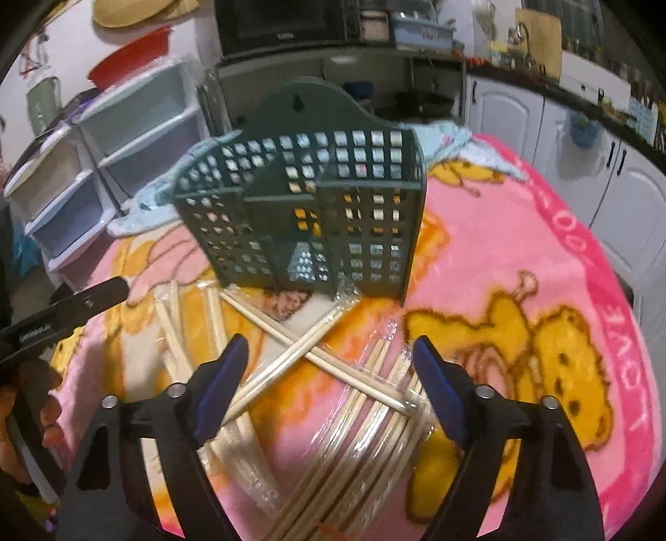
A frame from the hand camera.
How far is the spot at pixel (500, 375) from me, looking through this camera (meters)?
Answer: About 0.148 metres.
Do you think the spot at pixel (266, 469) or the spot at pixel (274, 395) is closer to the camera?
Answer: The spot at pixel (266, 469).
Taking depth into account, what's the distance between the spot at pixel (274, 395) and the spot at pixel (363, 487) (meters)?
Answer: About 0.089 metres.
How long would a straight line from the spot at pixel (266, 469) to the spot at pixel (336, 480) be (meters)?
Answer: About 0.046 metres.
How much farther from the camera is the spot at pixel (481, 113) than the spot at pixel (398, 160) (meters)?
Answer: About 0.764 metres.
